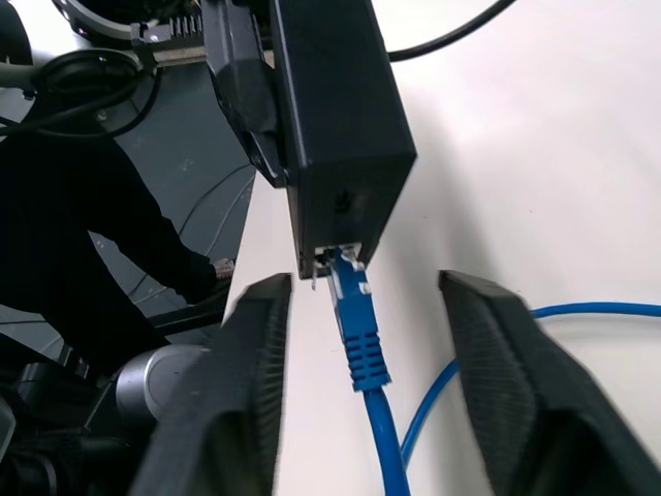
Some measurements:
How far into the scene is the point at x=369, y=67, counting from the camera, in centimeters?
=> about 8.5 cm
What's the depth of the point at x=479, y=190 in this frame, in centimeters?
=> about 26.1 cm
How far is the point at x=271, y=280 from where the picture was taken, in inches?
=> about 3.7 in
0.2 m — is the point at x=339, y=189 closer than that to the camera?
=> yes
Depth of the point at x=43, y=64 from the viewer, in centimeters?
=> about 21.5 cm
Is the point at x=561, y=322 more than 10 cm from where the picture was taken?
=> yes
